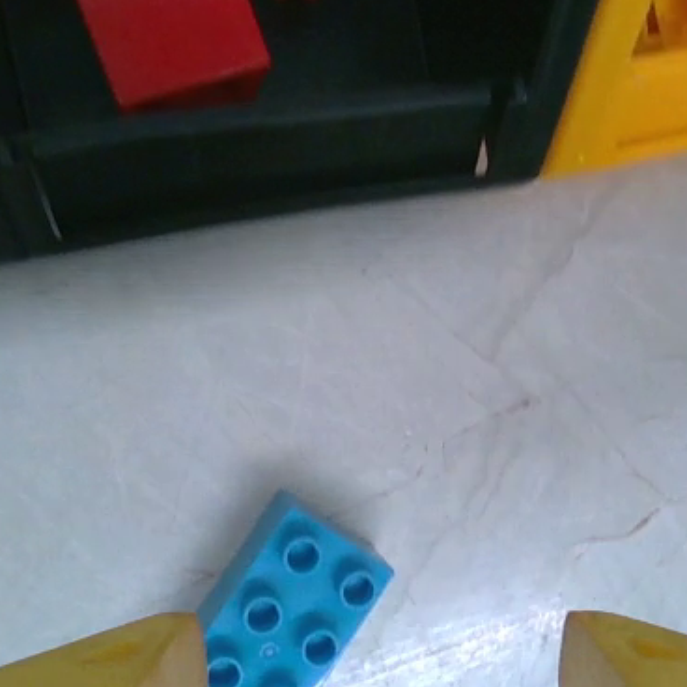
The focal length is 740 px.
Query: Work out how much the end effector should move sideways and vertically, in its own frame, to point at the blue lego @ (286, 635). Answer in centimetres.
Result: You'd move 2.2 centimetres to the left and 5.8 centimetres down.
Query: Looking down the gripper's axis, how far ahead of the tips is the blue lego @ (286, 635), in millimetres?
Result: Still 60 millimetres.
